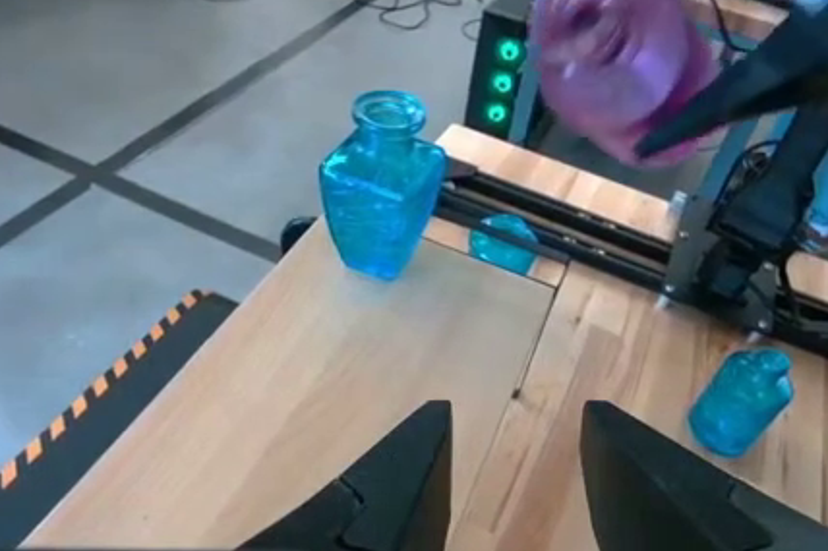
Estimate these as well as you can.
Input: With a left-right mirroring error, which side of the gripper would the blue vase at column 380, row 173 show up on in the camera image, left or right?
Output: right
Input: In image terms, which way, left or right, should the gripper shift to go from the blue vase at column 380, row 173 over to the pink vase at column 625, row 60?
Output: right
Input: In a depth map coloured red for near and blue for far, would the pink vase at column 625, row 60 be bluer than the blue vase at column 380, row 173?
Output: no
Input: From the camera's view, if the gripper moved a little rightward, would the space between it and the pink vase at column 625, row 60 get larger or smaller?
Output: smaller
